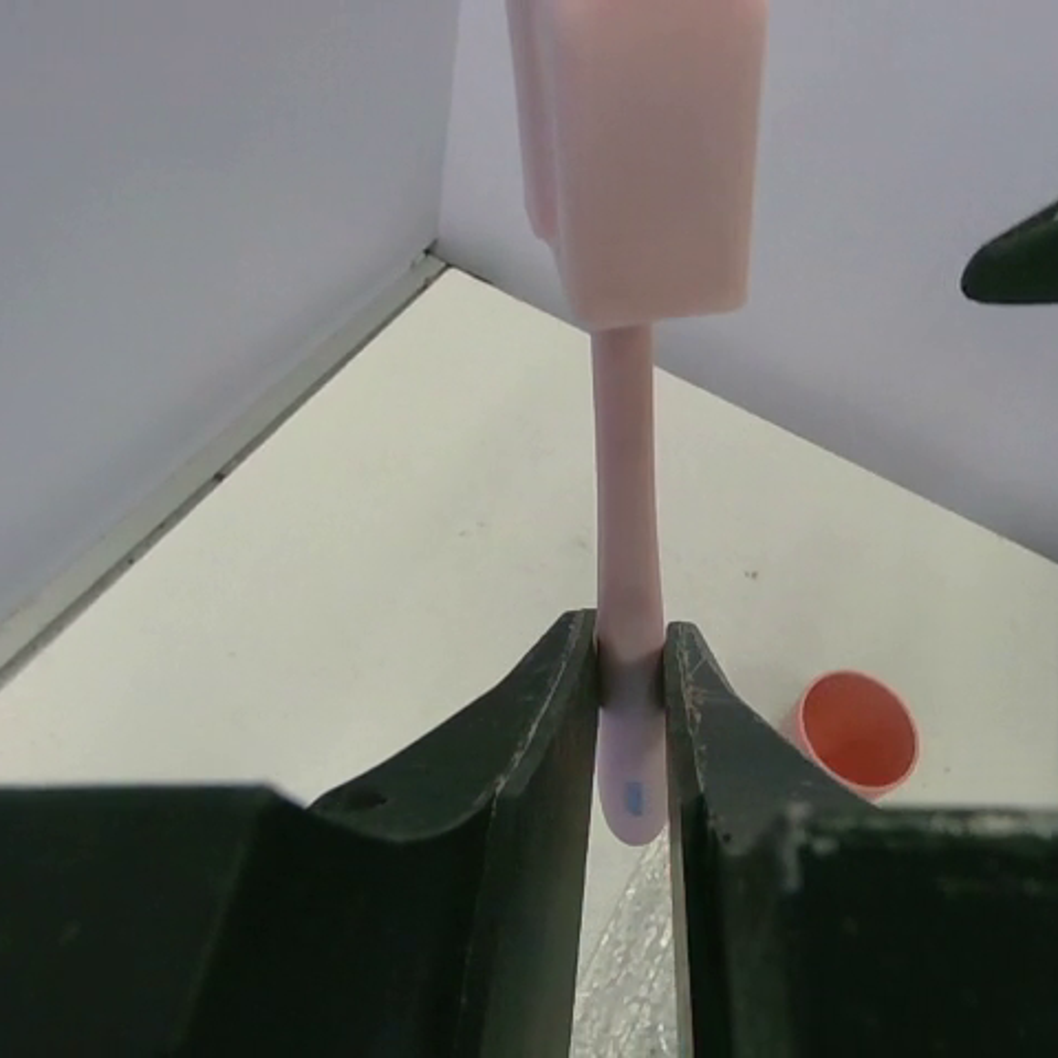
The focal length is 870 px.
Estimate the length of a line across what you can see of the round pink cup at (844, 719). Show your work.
Real size ≈ 7.7 cm
Opposite edges: (807, 688), (909, 773)
Size in pixels = √((909 − 807)² + (773 − 688)²) = 133 px
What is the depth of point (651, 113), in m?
0.082
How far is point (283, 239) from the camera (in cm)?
63.7
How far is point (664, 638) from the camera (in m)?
0.133
